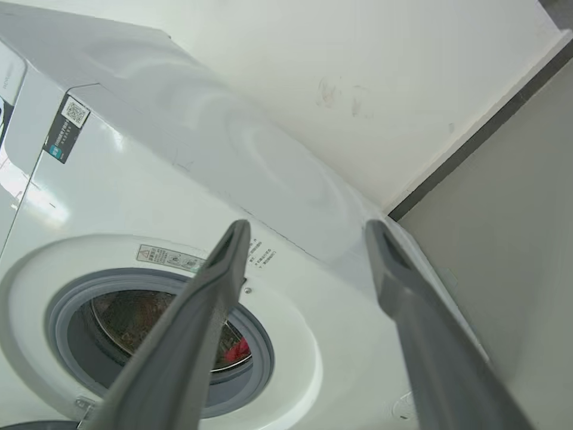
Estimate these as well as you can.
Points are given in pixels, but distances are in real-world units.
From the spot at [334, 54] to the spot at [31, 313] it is 84 cm.
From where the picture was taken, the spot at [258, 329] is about 43 cm away.
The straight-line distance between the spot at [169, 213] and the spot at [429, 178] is 85 cm.
